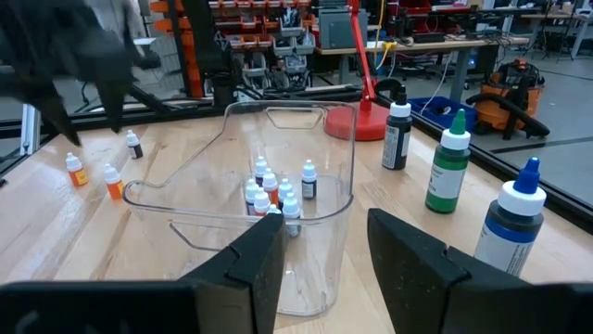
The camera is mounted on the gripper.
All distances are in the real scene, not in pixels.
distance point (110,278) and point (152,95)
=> Best guess: 47.3cm.
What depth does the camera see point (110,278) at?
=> Approximately 28.2cm.
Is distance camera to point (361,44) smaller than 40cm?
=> No.
